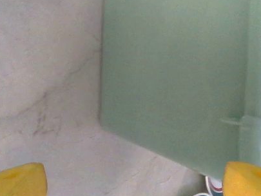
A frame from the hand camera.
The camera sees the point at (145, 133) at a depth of 24 centimetres.
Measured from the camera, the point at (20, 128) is 24 centimetres away.
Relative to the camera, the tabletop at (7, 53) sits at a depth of 23 centimetres.
